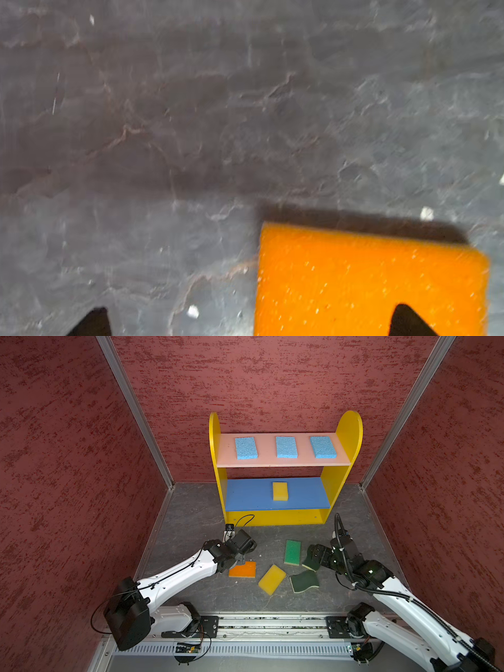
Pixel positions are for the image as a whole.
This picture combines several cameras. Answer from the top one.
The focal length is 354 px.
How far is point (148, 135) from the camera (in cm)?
22.0
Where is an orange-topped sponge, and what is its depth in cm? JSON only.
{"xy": [369, 303], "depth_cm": 17.8}
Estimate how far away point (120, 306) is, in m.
0.212
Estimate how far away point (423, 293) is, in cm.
17.6
